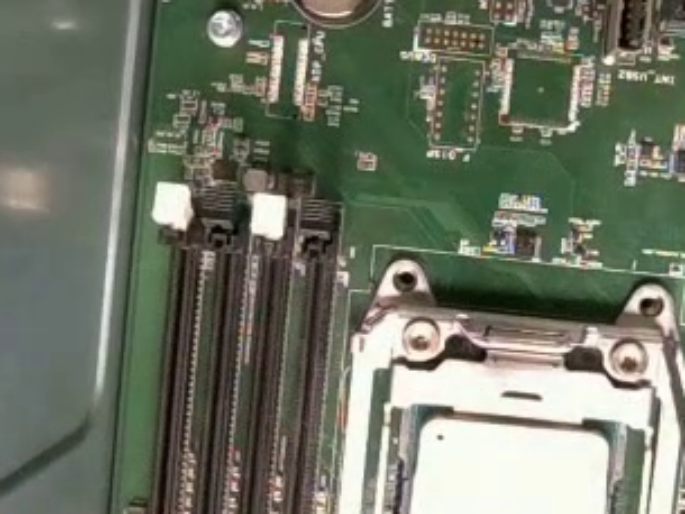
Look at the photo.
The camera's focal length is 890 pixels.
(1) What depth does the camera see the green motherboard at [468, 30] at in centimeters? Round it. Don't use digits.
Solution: twenty centimetres
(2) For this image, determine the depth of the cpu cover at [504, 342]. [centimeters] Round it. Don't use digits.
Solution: nineteen centimetres
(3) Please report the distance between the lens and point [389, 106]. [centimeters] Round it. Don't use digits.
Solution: twenty centimetres
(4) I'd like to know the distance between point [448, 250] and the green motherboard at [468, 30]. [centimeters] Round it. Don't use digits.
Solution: five centimetres
